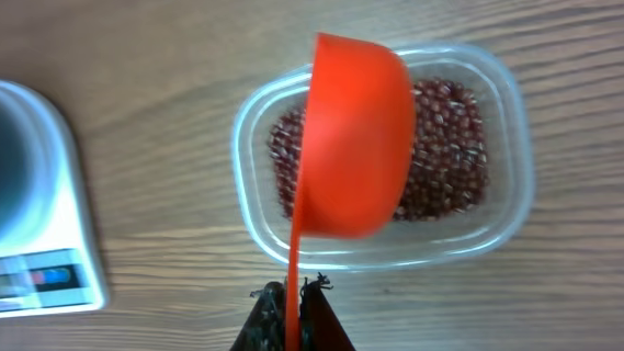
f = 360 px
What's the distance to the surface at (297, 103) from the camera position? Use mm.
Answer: 226
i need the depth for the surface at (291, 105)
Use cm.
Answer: 22.7
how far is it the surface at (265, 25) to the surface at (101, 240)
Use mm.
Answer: 245
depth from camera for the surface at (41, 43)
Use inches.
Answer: 12.6
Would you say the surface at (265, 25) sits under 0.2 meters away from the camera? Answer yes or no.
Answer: no
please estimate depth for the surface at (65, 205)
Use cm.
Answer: 30.2
